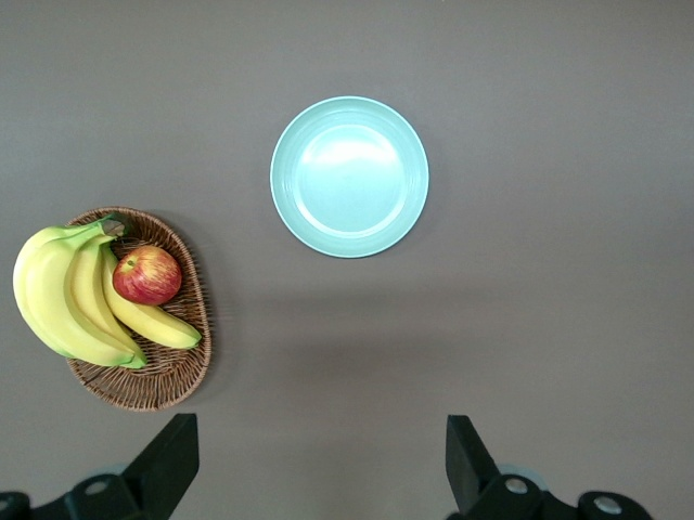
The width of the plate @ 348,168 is 19.7 centimetres.
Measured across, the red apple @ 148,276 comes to 7.2 centimetres.
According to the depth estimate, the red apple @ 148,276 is 49.9 centimetres from the camera.
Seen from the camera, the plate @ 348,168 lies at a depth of 53.9 centimetres.
